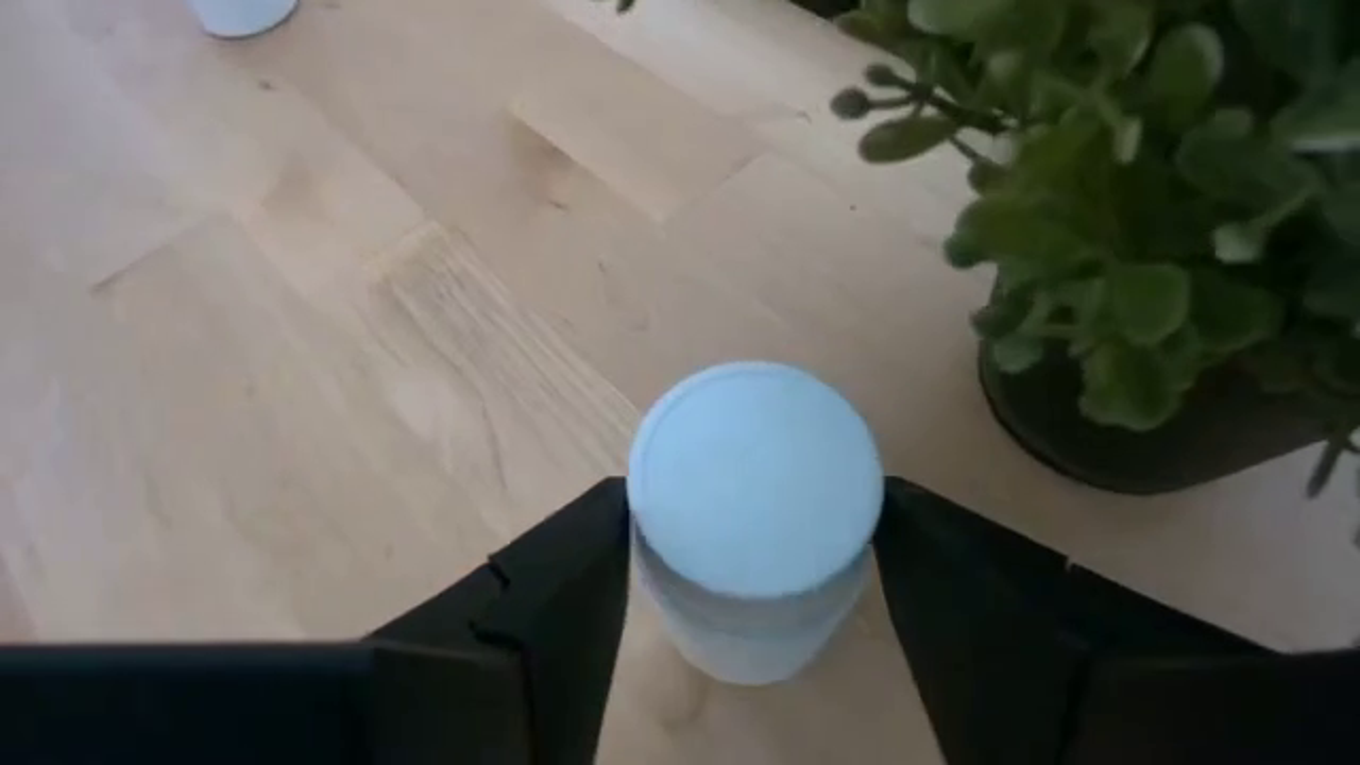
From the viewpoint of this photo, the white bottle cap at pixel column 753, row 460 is 4 inches away.
